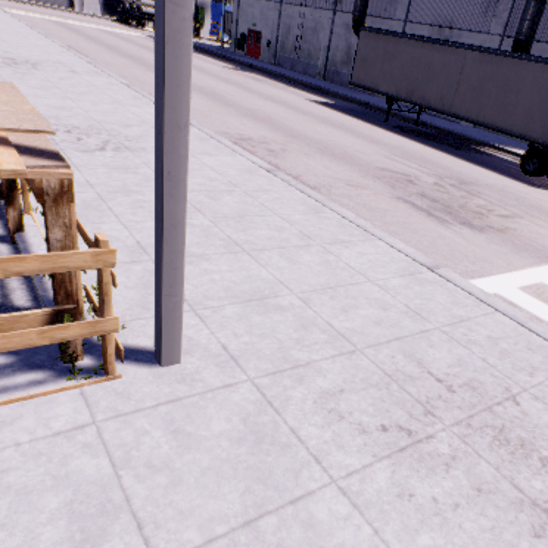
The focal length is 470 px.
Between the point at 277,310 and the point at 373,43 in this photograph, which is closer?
the point at 277,310

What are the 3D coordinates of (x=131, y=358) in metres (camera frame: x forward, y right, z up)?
(4.23, -1.20, -0.75)

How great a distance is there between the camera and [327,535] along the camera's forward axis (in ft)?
9.21

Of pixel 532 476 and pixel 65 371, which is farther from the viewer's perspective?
pixel 65 371

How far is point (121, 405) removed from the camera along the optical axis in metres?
3.70

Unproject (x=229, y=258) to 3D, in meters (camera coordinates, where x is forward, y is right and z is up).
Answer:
(6.36, -0.54, 0.17)

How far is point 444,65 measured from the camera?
21.1 meters

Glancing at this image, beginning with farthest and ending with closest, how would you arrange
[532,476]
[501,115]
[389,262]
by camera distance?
[501,115] → [389,262] → [532,476]

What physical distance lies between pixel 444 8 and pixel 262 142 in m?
22.2

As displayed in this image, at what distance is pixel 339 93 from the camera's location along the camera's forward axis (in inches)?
1260

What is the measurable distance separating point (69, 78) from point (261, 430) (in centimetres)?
1701

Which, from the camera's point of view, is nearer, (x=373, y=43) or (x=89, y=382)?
(x=89, y=382)

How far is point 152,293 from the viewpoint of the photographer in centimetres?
529

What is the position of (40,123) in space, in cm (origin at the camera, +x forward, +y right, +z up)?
(416, -179, 116)

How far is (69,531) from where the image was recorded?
274cm

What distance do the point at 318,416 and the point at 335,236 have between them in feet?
14.2

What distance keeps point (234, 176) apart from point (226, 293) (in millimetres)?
4995

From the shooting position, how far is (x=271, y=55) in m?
46.5

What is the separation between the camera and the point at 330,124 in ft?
67.8

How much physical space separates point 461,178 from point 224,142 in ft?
25.3

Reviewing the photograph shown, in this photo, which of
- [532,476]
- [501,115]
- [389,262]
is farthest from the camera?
[501,115]

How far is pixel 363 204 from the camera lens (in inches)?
418

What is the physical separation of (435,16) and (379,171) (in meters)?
22.2
